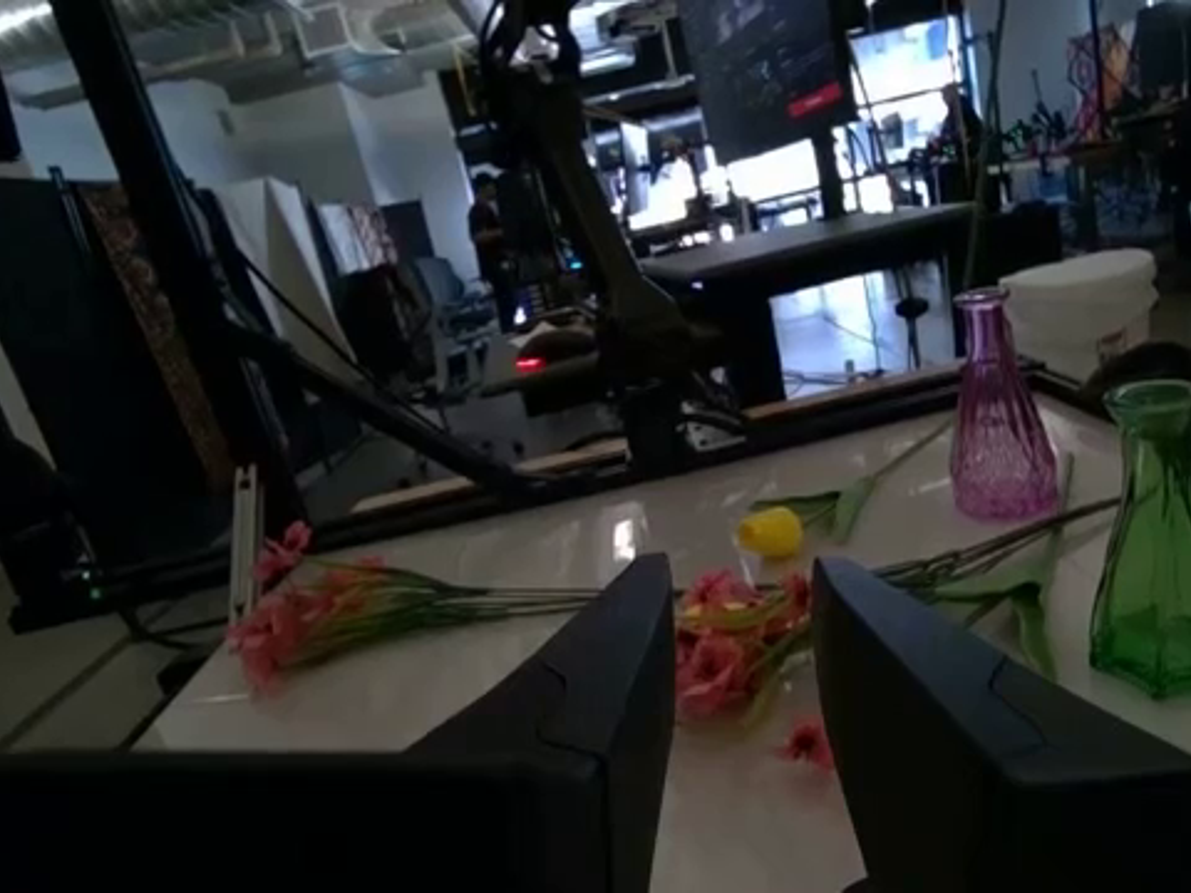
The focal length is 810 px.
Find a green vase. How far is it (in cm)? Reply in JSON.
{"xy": [1169, 616], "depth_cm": 34.1}
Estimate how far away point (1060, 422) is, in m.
0.665
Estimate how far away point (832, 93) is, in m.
1.127
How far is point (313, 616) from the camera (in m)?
0.556
